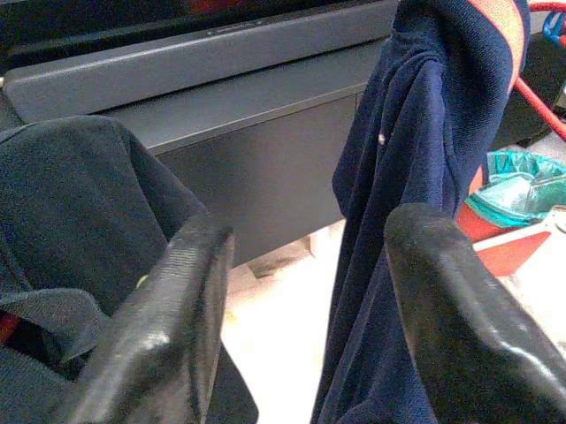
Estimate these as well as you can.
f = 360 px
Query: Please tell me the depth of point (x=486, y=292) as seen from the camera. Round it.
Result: approx. 6 centimeters
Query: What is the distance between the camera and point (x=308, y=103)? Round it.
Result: approx. 62 centimeters
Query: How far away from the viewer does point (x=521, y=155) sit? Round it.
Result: approx. 95 centimeters
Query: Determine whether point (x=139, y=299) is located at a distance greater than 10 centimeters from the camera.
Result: no
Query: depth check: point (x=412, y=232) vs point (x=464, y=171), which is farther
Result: point (x=464, y=171)
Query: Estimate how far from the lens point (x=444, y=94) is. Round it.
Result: approx. 17 centimeters
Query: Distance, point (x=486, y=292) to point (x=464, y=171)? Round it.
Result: approx. 12 centimeters
